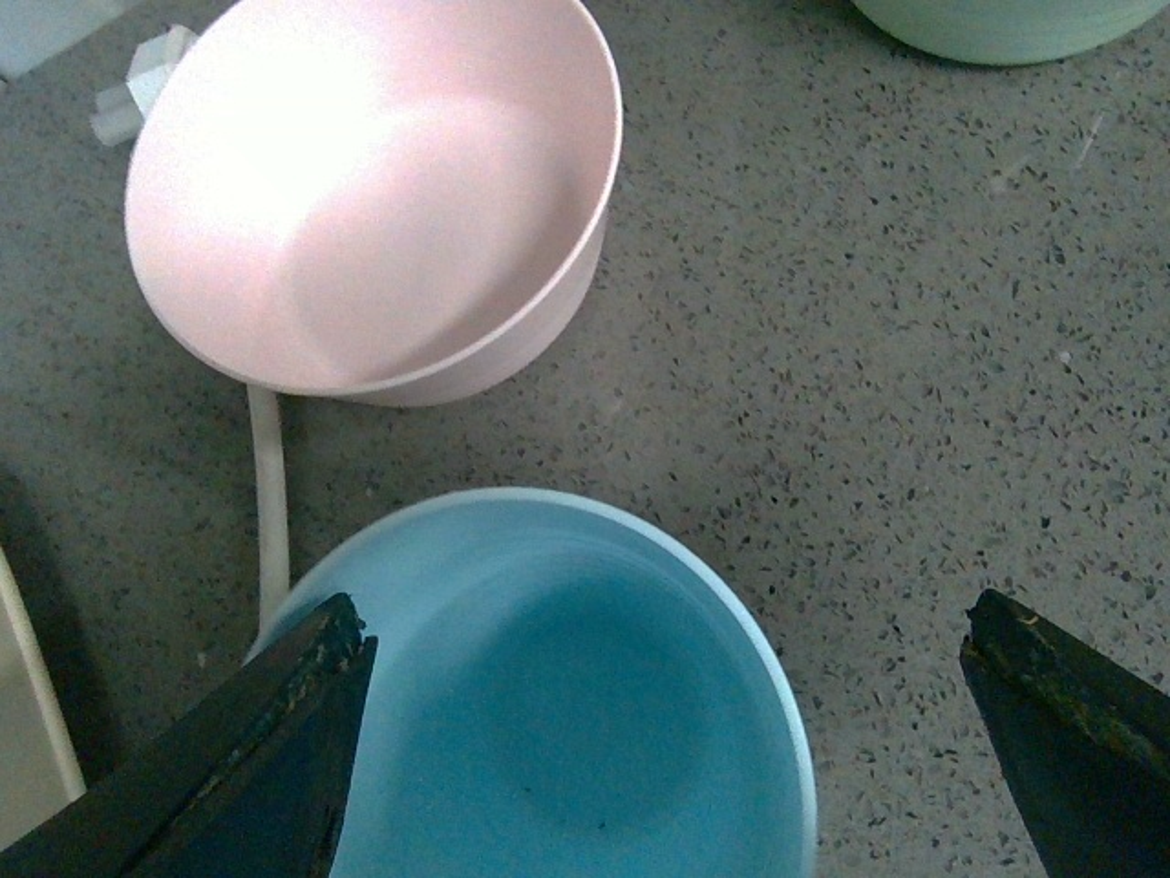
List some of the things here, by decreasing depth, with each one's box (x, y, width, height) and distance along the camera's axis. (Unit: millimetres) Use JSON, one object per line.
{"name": "beige plastic object", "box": [126, 0, 496, 406], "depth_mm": 208}
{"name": "white cable", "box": [247, 384, 44, 245], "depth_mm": 193}

